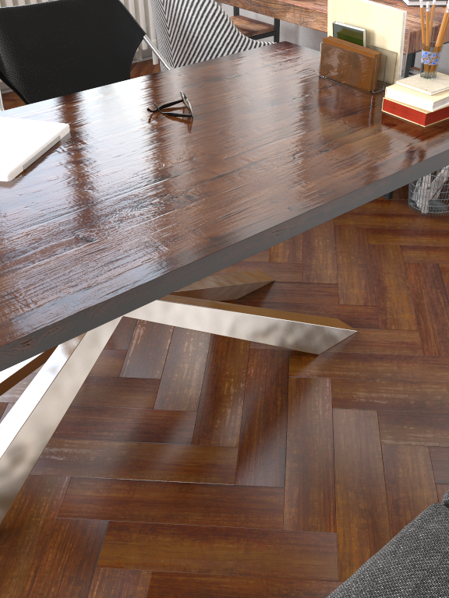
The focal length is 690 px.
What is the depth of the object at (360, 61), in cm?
216.2
